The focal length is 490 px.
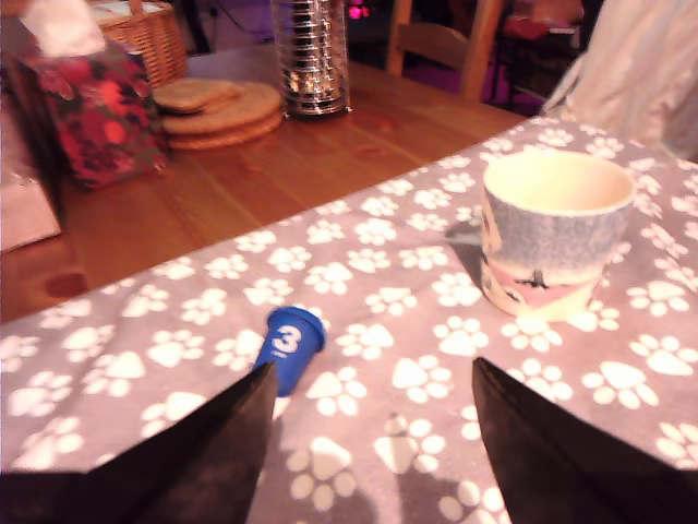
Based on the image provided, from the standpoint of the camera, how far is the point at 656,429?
23.5 cm

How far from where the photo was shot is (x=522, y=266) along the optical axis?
0.28 m

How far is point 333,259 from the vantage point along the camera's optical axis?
365 millimetres

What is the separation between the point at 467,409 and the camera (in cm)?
25.2

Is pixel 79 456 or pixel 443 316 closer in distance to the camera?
pixel 79 456

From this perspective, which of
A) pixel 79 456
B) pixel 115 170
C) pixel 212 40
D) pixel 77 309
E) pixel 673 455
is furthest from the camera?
pixel 212 40

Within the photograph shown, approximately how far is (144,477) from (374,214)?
14.18 inches

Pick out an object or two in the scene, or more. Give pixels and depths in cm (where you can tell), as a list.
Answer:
- wire utensil holder (311,55)
- floral tissue box (96,109): 47.1 cm
- dark blue capsule (289,344): 26.2 cm
- white-grey cup (556,235): 26.1 cm

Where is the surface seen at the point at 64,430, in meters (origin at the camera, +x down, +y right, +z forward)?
(0.086, -0.149, 0.257)

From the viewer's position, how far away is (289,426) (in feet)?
0.82

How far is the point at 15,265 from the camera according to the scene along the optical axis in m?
0.40

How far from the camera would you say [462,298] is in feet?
1.06

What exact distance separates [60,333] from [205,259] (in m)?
0.11

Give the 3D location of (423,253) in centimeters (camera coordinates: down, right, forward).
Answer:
(-0.9, 5.2, 36.0)

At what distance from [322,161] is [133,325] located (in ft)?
0.93

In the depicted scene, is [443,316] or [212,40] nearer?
[443,316]

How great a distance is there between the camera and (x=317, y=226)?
0.41 meters

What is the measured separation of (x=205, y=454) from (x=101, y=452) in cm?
19.7
